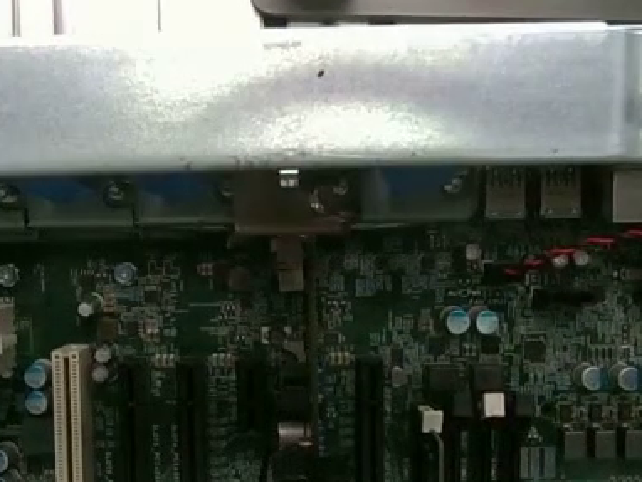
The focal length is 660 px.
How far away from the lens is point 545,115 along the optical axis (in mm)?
82

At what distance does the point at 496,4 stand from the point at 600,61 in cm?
18.1

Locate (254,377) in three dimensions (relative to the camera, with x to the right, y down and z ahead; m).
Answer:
(-0.023, 0.047, 0.227)

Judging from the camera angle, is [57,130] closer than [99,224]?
Yes

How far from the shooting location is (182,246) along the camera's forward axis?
0.748ft

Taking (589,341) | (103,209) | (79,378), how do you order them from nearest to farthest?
(103,209) < (79,378) < (589,341)

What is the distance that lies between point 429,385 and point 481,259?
4.7 centimetres

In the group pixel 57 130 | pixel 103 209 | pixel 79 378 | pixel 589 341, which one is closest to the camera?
pixel 57 130

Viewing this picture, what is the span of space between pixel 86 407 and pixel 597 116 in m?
0.191

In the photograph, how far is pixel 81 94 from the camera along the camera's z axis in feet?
0.259

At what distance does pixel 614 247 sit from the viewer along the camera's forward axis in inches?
9.27

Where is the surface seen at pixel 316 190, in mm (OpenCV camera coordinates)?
(-1, -9, 121)

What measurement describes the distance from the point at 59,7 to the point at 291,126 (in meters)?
0.200

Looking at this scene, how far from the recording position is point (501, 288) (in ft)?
0.767

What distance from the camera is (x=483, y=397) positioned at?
218 mm

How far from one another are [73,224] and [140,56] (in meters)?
0.052

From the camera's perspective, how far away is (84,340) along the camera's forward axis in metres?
0.226

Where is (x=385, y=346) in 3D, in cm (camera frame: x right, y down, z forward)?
(2.2, 3.7, 23.1)

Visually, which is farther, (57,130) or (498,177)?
(498,177)

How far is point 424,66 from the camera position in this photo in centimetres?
8.1

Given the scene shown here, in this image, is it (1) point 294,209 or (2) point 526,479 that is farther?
(2) point 526,479

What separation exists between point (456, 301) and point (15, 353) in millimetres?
155

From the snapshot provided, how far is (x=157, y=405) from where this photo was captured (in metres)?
0.226
